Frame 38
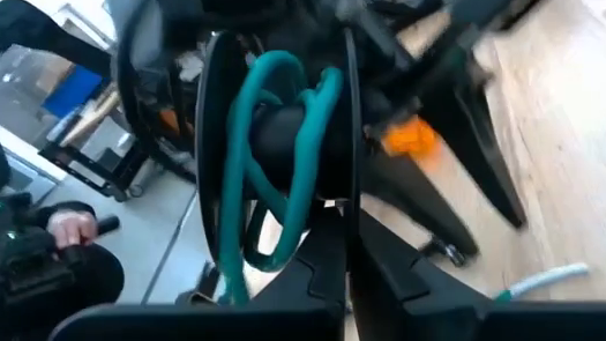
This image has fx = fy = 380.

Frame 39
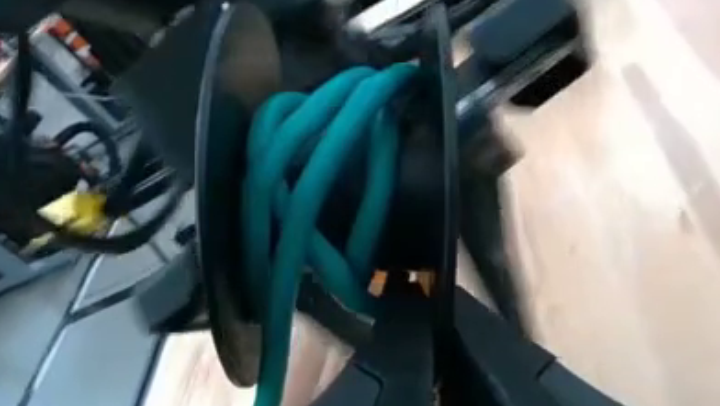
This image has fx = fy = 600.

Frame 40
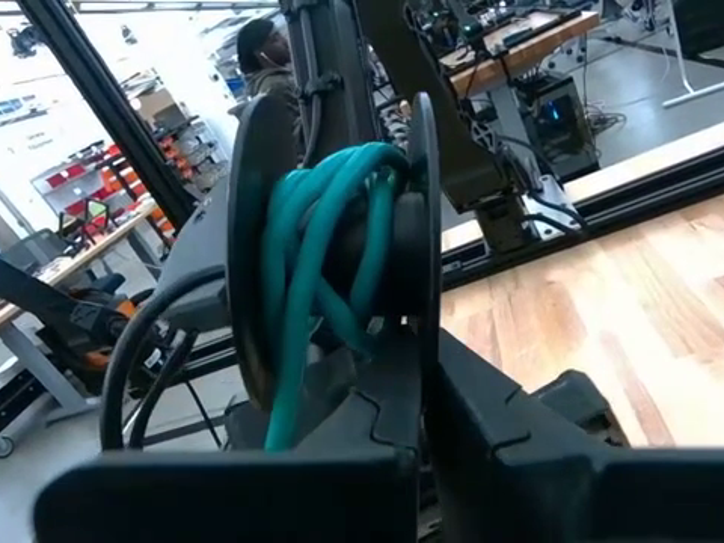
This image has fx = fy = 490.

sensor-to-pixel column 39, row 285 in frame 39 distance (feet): 9.6
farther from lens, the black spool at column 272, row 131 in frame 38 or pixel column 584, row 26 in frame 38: pixel column 584, row 26 in frame 38
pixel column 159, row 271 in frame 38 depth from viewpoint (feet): 7.4
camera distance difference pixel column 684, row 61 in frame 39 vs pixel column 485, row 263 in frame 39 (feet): 0.6
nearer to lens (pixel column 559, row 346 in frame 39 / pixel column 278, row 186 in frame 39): pixel column 278, row 186 in frame 39
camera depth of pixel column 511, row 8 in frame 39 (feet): 0.6
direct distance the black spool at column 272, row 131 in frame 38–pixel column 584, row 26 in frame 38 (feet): 1.2
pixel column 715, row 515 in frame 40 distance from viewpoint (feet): 0.1
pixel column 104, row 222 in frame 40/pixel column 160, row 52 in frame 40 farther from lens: pixel column 160, row 52 in frame 40
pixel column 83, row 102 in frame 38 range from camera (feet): 10.1
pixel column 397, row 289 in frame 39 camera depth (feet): 0.3
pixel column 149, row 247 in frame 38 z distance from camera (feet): 8.4
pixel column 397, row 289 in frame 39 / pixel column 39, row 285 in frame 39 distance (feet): 10.7
